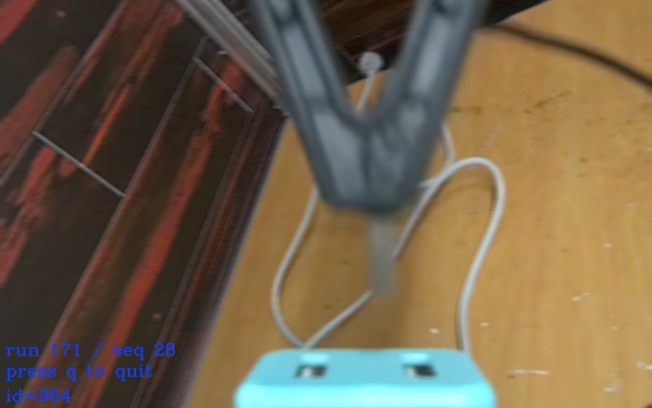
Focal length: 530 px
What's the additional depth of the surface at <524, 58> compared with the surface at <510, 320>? 5.2 in
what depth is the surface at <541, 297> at 15.5 in
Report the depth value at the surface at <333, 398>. 2.8 in
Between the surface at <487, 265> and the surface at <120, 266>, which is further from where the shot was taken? The surface at <120, 266>
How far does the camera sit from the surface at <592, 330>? 14.1 in
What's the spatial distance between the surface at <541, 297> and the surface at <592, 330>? 1.7 in
